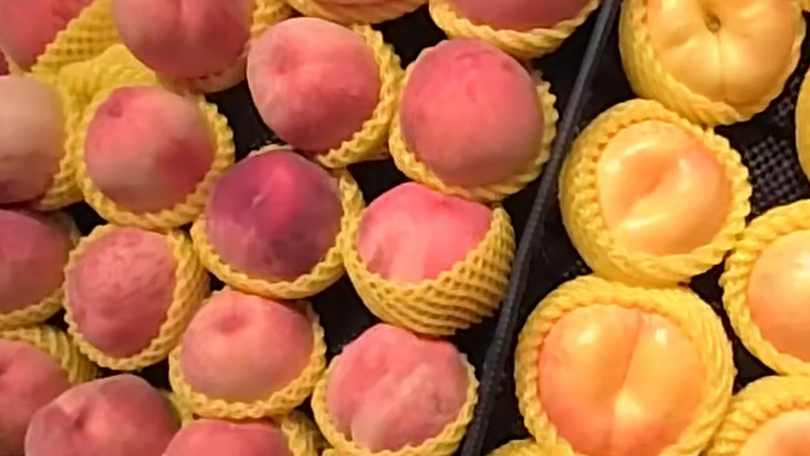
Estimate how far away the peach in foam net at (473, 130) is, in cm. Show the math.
Endpoints: (392, 120), (556, 120)
Real size: about 9.3 cm
Size in pixels = 556 - 392 = 164 px
Focal length: about 800 px
Distance = focal length * real size / size in pixels = 800 * 9.3 / 164 = 45.4 cm
